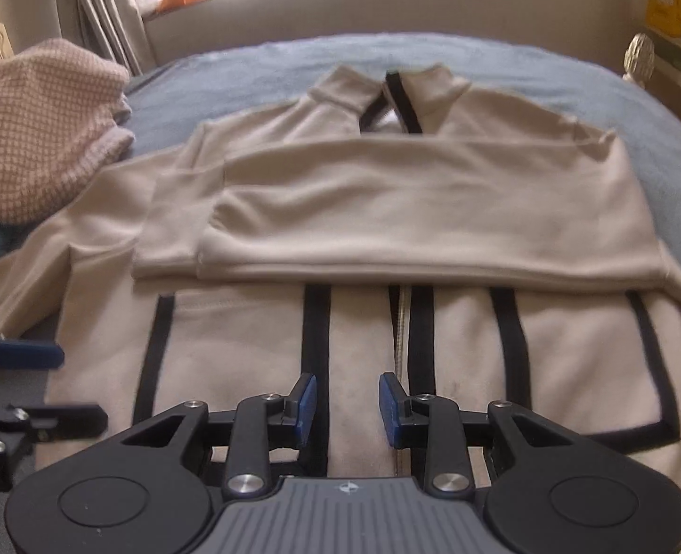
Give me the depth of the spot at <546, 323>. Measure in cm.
~18.0 cm.
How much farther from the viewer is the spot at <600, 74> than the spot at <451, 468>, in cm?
~43.6 cm.
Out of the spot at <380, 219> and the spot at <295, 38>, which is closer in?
The spot at <380, 219>.
